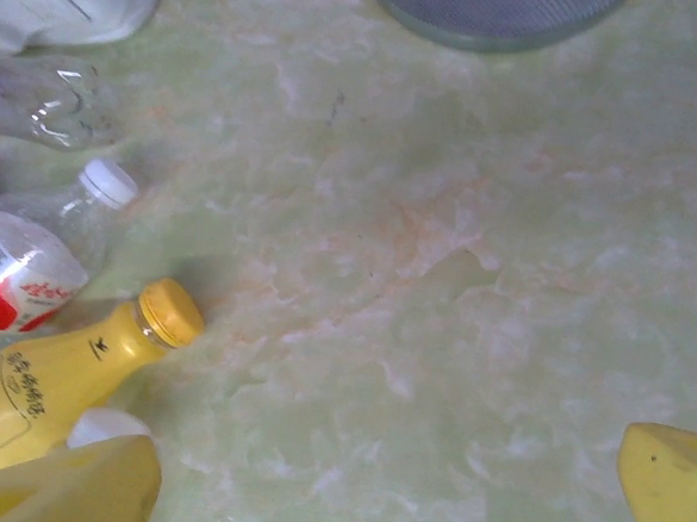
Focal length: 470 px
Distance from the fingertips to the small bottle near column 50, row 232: 322 millimetres.
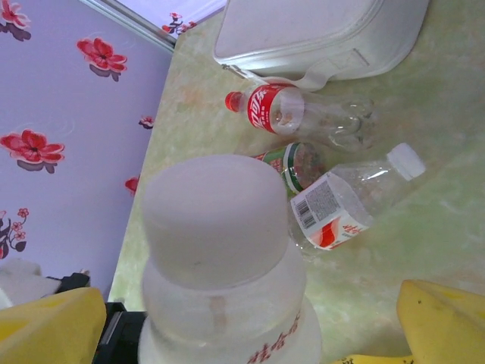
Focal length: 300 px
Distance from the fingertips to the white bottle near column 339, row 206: 196 millimetres.
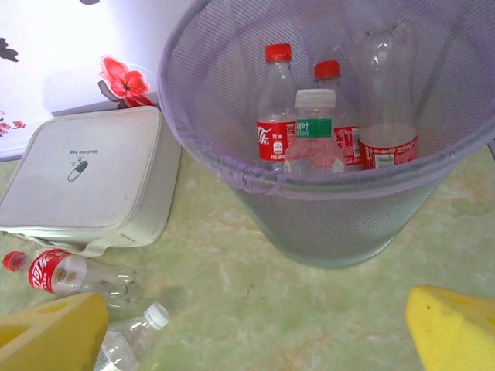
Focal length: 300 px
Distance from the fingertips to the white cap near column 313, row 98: 250 millimetres.
